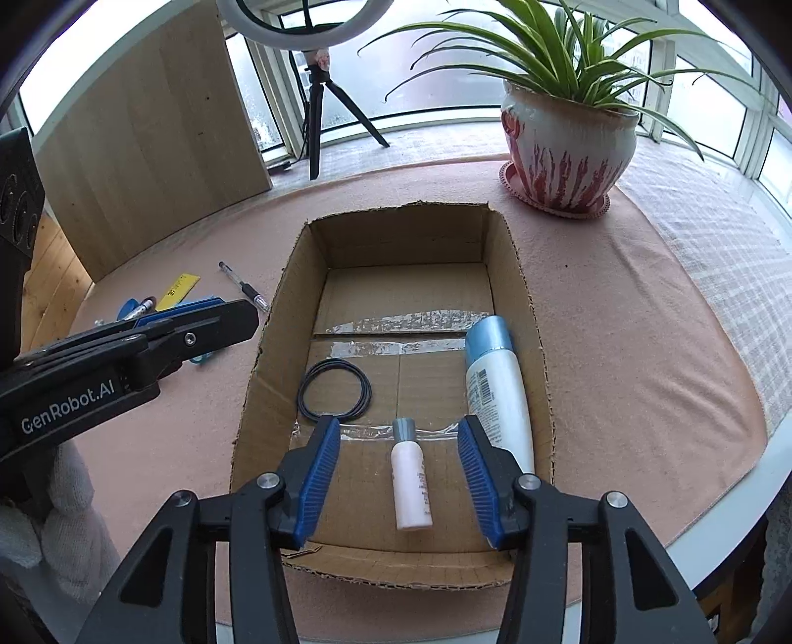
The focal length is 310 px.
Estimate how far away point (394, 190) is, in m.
0.366
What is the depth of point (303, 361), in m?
0.237
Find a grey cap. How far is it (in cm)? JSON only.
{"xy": [402, 425], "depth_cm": 19.0}
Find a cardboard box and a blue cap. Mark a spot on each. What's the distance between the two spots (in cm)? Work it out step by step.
Cardboard box: pixel (386, 289), depth ≈ 27.0 cm
Blue cap: pixel (488, 336), depth ≈ 19.0 cm
Offset in the image plane ≈ 8.1 cm
Depth offset = 27.0 - 19.0 = 8.0 cm
Distance = √(offset in the image plane² + depth offset²) = √(8.1² + 8.0²) = 11.4 cm
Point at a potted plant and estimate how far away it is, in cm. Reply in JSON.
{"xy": [568, 122], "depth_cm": 19.2}
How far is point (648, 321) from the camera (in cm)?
22.0
